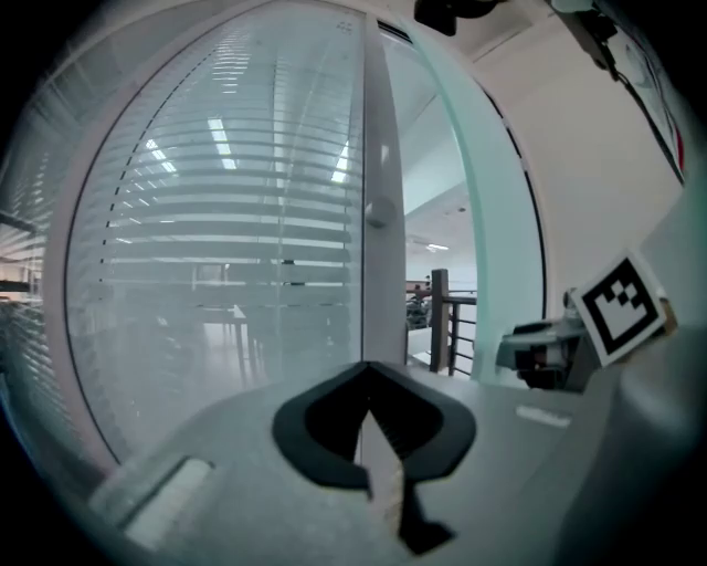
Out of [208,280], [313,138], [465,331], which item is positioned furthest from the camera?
[465,331]

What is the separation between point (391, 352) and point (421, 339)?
2.993 m

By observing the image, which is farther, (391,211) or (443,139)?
(443,139)

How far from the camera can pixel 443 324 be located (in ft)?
5.097

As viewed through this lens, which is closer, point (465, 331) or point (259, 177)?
point (259, 177)

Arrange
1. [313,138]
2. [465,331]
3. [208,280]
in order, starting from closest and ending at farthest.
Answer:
[208,280] → [313,138] → [465,331]

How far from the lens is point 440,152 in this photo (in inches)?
59.43

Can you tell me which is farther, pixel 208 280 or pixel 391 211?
pixel 391 211

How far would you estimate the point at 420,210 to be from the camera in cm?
199.1

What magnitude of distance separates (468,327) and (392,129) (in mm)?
1695

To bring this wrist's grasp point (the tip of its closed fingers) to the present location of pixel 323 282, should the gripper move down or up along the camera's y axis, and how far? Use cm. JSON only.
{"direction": "up", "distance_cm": 5.2}

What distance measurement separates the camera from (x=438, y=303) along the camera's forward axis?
1617mm

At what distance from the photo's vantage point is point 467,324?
1.399 metres

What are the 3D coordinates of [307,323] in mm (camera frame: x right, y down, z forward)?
(-47, 39, 146)

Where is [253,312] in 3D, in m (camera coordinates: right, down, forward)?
(-0.092, 0.028, 0.129)

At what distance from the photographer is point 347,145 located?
163mm

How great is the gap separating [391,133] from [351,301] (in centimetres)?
22.9

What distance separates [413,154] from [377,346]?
261.8cm

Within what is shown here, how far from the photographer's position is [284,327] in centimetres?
13.8

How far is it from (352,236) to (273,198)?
0.086 metres

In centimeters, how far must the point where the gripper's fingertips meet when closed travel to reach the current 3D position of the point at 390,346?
6.5

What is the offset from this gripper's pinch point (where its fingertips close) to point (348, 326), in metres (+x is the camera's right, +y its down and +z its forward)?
(-0.018, -0.008, 0.050)

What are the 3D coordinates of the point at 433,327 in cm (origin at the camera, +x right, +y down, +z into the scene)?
(79.3, 50.3, 164.9)

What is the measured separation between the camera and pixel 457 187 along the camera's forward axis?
1.413 m

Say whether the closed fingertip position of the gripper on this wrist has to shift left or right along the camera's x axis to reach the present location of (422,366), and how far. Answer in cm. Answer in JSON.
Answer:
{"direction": "right", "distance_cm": 77.6}

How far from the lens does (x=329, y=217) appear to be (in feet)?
0.514

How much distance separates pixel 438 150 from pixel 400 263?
86.64 inches
